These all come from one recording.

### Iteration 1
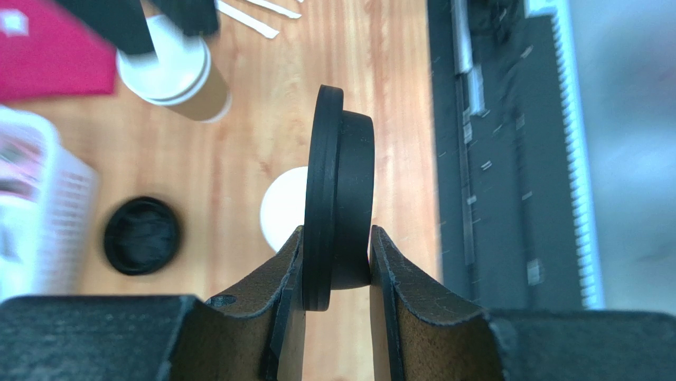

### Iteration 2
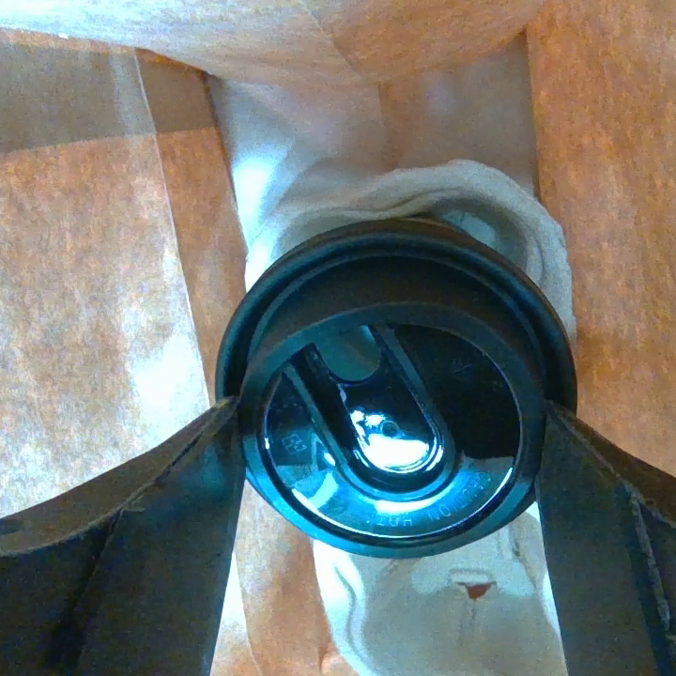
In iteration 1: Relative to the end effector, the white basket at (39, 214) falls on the left.
